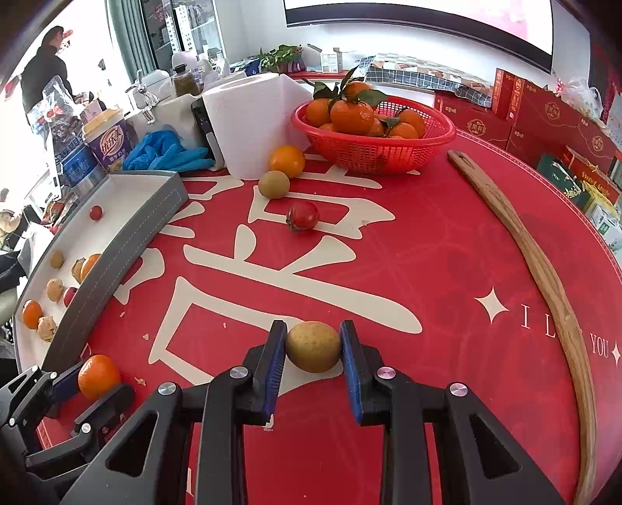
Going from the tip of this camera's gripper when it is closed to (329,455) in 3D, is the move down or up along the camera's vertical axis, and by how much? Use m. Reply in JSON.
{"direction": "down", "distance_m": 0.056}

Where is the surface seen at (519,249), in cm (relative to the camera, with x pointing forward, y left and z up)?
(14.8, -17.6, 1.4)

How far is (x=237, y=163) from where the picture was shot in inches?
8.55

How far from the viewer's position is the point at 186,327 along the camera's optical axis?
138 mm

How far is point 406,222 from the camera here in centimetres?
17.4

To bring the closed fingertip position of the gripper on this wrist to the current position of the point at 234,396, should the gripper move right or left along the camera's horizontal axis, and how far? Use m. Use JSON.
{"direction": "left", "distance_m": 0.027}

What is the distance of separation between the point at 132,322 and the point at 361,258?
179 millimetres

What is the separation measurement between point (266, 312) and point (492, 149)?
1.230 feet

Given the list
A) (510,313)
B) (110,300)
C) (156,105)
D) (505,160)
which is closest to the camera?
(510,313)

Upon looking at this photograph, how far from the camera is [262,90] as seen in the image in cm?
16.5

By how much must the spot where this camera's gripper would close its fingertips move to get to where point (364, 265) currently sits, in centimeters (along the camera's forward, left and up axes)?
(2.5, -3.3, 3.7)

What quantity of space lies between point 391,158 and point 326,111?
89 mm

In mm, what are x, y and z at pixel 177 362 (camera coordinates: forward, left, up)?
(124, 85, -60)

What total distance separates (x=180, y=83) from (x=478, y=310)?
1.200ft

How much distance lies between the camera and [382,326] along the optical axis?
0.421 ft

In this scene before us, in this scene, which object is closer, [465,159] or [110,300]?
[110,300]

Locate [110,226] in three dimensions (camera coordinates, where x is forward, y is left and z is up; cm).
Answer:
(22.1, 25.7, 5.0)

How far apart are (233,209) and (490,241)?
0.223m

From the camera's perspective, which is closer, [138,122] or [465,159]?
[465,159]

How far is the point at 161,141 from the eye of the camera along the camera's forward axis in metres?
0.242

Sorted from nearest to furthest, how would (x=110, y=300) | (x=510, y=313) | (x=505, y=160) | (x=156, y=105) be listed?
(x=510, y=313) → (x=110, y=300) → (x=156, y=105) → (x=505, y=160)

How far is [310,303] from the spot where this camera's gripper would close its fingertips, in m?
0.019

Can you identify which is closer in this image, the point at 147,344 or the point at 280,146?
the point at 147,344

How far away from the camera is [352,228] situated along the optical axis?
174mm

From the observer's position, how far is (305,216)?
0.162m

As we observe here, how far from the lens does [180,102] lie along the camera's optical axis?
20.5 cm

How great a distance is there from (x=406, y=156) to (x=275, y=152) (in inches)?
4.66
